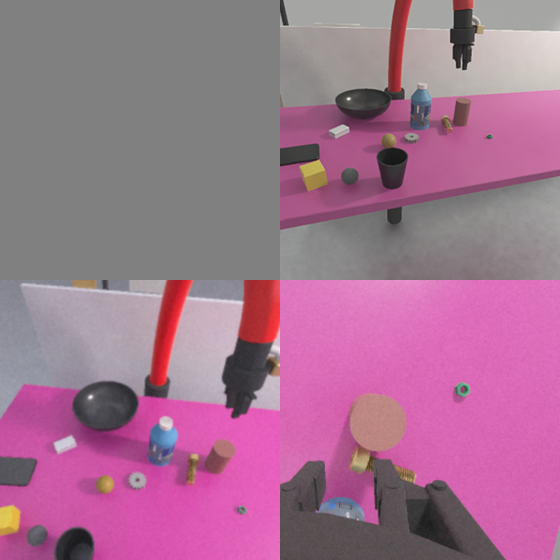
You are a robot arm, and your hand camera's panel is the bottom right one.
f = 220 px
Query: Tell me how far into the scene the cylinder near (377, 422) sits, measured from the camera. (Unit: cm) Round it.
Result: 20
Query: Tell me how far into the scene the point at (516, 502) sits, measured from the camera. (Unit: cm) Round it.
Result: 37
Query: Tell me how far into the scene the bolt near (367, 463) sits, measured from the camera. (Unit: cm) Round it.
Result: 26
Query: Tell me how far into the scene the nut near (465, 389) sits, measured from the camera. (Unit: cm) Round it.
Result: 32
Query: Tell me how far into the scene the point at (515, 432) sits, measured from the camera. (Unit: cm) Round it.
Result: 35
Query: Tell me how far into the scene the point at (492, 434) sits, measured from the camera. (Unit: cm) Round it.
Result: 34
